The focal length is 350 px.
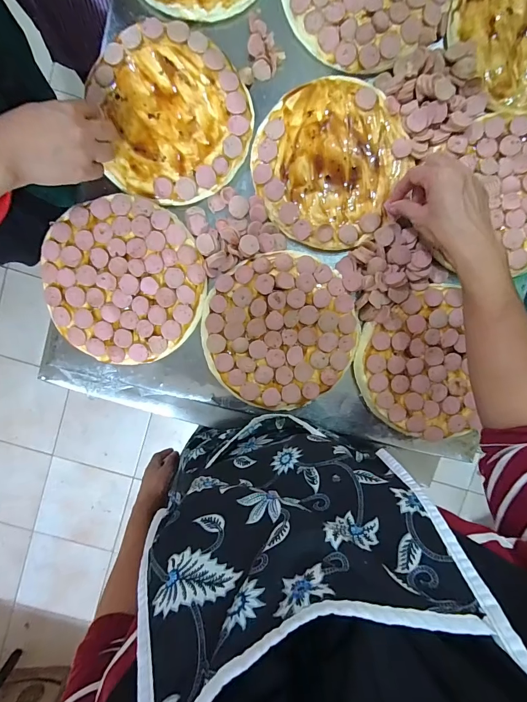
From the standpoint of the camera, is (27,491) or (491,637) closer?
(491,637)

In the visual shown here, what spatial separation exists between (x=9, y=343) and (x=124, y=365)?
1.08 metres

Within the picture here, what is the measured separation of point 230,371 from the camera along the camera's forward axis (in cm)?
45.4

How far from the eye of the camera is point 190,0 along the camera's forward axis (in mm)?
417

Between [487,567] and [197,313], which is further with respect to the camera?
[197,313]

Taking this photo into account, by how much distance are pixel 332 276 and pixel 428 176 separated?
0.481 feet

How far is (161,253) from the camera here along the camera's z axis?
1.436 ft

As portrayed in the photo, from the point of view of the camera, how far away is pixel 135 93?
1.378ft

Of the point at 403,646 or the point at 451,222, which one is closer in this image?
the point at 403,646

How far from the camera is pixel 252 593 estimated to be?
0.19 metres

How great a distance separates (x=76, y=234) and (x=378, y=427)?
18.25 inches

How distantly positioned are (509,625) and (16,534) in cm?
172.9

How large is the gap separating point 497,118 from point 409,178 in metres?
0.15

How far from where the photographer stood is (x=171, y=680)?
6.95 inches

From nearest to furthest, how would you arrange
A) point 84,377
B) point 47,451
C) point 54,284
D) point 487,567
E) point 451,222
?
point 487,567 < point 451,222 < point 54,284 < point 84,377 < point 47,451

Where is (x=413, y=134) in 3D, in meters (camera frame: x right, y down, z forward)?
(0.188, -0.271, 0.442)

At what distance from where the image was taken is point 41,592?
140.1cm

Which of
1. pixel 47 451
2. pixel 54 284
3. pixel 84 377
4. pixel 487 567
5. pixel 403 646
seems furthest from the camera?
pixel 47 451

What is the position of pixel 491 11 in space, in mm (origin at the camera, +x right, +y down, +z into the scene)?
(275, -410, 426)

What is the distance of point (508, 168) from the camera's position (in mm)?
435

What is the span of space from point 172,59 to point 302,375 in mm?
406

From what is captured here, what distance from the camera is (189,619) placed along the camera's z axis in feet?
0.64

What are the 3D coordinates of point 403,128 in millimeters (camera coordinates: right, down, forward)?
(174, -277, 439)
